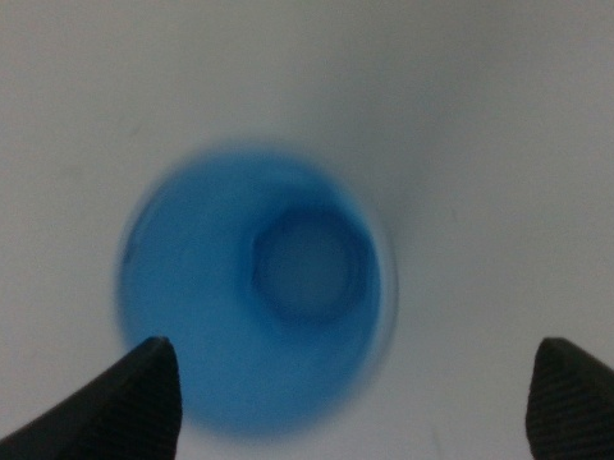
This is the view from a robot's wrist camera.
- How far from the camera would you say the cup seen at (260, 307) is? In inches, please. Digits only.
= 8.6
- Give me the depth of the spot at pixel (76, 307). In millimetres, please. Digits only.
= 234
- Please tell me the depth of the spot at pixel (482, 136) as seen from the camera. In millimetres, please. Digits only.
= 207
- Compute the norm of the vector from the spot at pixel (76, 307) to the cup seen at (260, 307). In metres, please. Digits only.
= 0.077
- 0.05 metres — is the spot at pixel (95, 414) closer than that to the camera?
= No
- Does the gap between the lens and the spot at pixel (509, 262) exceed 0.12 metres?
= Yes
